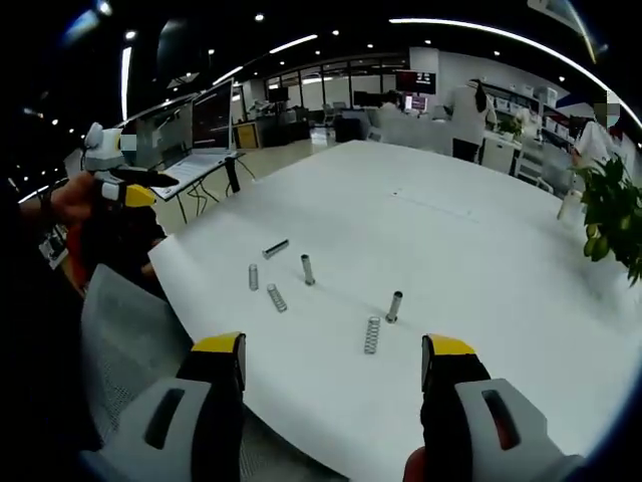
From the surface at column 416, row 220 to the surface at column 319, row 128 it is 534.3 cm.
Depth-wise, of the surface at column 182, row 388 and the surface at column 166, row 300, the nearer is the surface at column 182, row 388.
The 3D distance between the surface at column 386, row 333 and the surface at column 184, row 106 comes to 690.6 cm.
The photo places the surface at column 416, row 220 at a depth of 46.5 cm.
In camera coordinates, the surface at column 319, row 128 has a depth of 488.6 cm.
